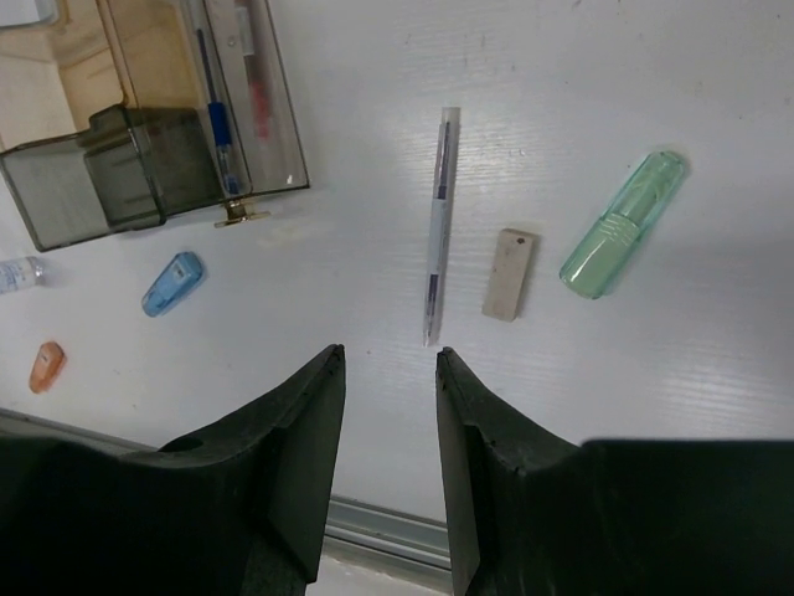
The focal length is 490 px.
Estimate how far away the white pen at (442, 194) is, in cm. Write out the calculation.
Physical size ≈ 15.4 cm
Edges: (428, 344), (451, 108)
Size in the image = √((451 − 428)² + (344 − 108)²) = 237 px
Depth = focal length × physical size ÷ size in the image = 490 × 15.4 ÷ 237 = 31.8 cm
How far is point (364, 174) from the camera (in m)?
0.33
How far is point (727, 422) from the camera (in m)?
0.27
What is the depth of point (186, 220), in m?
0.41
